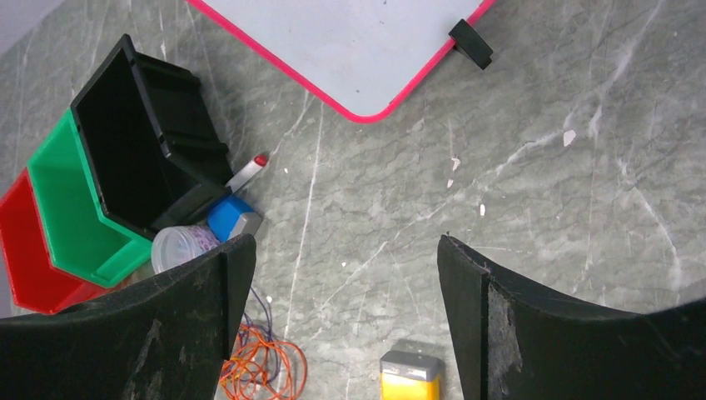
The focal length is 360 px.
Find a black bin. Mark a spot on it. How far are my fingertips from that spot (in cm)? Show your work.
Where the fingertips would meet: at (345, 243), depth ≈ 14.9 cm
Black bin: at (141, 182), depth ≈ 40.8 cm
Forward = object depth - fingertip depth = 40.8 - 14.9 = 25.9 cm
Right of the fingertips ≈ -24.3 cm
Down from the fingertips ≈ -3.6 cm
Straight-line distance = sqrt(forward^2 + right^2 + down^2) = sqrt(25.9^2 + (-24.3)^2 + (-3.6)^2) = 35.7 cm
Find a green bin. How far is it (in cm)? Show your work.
Position in the image: (99, 252)
Opposite edges: (38, 149), (119, 282)
Size in the image = sqrt((119 - 38)^2 + (282 - 149)^2) = 156 px
Real size ≈ 18.7 cm
Distance from the camera = focal length * real size / size in the image = 360 * 18.7 / 156 = 43.2 cm
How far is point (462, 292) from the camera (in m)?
0.11
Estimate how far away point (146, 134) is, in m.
0.45
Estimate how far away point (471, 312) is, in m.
0.10
